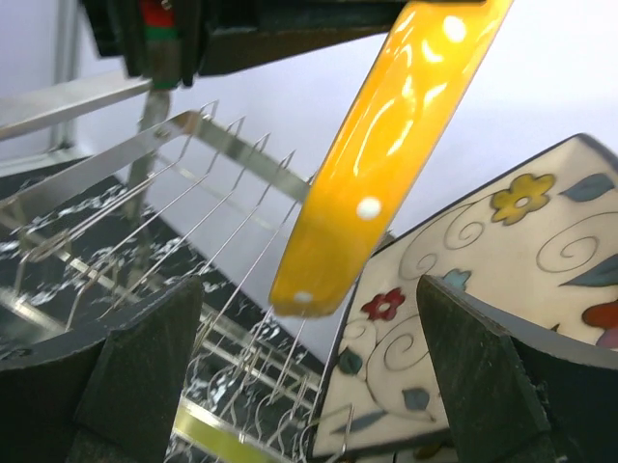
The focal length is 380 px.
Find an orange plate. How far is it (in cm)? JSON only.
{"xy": [436, 45], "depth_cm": 9.7}
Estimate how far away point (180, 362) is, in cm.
12.5
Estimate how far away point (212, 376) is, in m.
0.58
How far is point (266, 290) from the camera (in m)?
0.69
